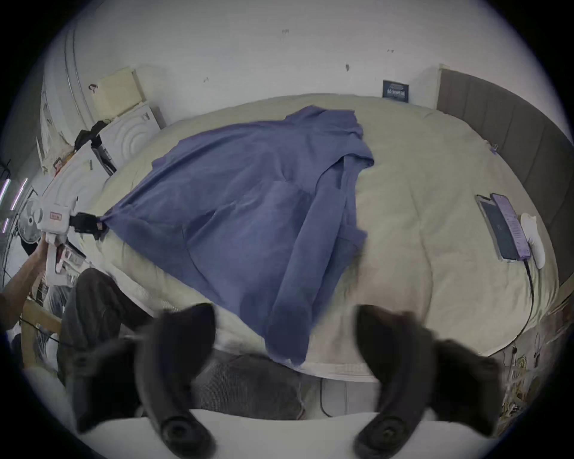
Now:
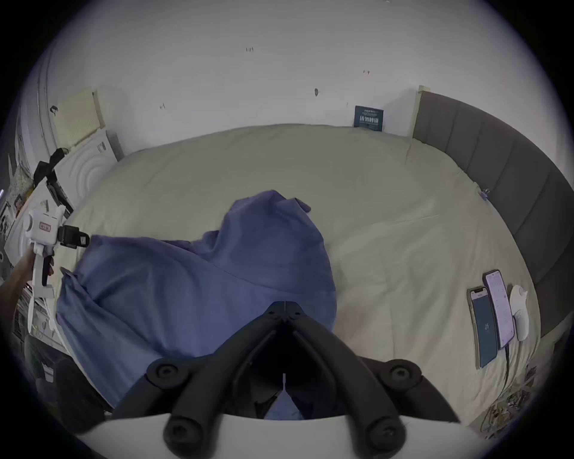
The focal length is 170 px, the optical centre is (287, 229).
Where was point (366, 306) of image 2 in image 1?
[387, 177]
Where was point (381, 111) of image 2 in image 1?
[407, 86]
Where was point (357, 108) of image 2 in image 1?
[384, 82]
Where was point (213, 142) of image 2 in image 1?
[258, 106]
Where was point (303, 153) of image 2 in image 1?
[337, 109]
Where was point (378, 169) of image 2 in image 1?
[398, 120]
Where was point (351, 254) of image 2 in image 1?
[374, 153]
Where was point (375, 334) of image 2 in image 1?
[396, 192]
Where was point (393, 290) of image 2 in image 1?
[407, 173]
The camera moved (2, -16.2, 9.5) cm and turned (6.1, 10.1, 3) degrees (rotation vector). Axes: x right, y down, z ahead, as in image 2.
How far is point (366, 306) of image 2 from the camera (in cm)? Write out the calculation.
In image 1: (387, 177)
Lens distortion: too large to triangulate
Estimated depth ~ 18.2 cm
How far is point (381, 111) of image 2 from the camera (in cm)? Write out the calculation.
In image 1: (407, 86)
Lens distortion: too large to triangulate
Estimated depth ~ 71.3 cm
